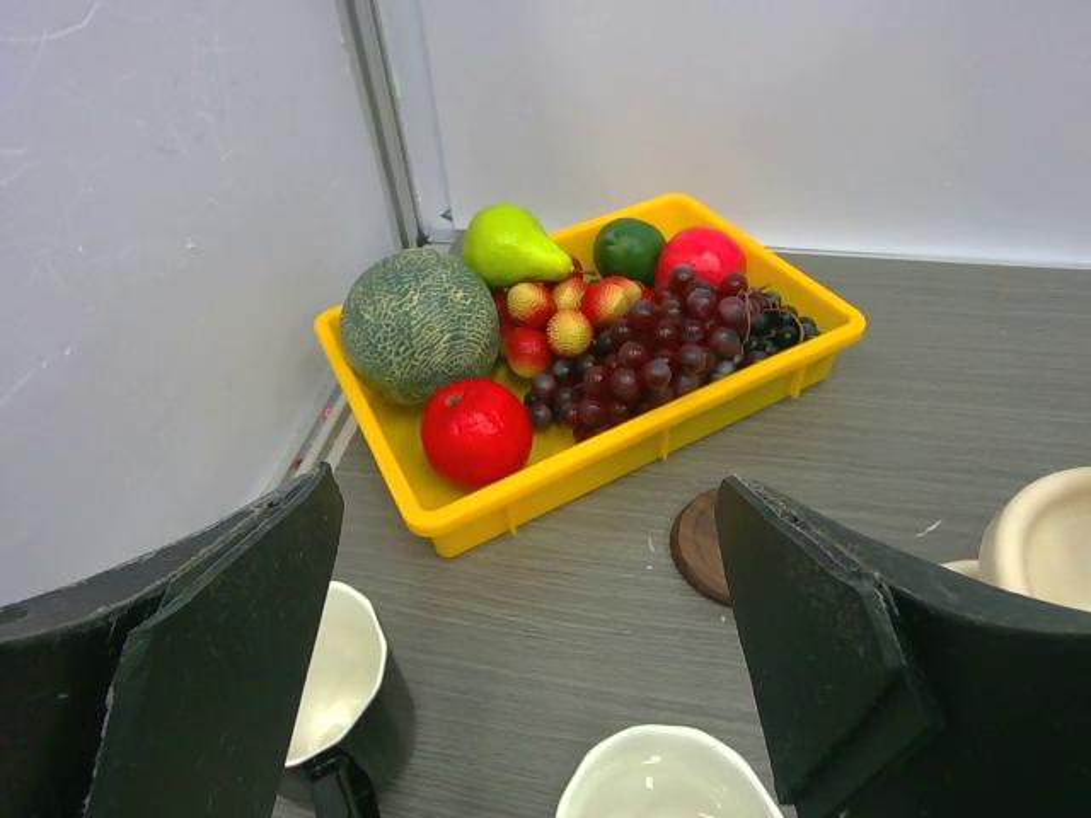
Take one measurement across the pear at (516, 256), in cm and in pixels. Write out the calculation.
Real size ≈ 7.3 cm
Endpoints: (475, 215), (540, 280)
Size in the image = √((540 − 475)² + (280 − 215)²) = 92 px
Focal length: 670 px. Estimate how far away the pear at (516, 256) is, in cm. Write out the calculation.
Depth = focal length × real size / size in the image = 670 × 7.3 / 92 = 53.2 cm
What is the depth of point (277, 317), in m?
0.542
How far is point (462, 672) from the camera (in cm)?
39.3
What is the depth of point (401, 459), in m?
0.500
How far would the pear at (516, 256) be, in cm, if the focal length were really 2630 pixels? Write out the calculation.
Depth = focal length × real size / size in the image = 2630 × 7.3 / 92 = 208.7 cm
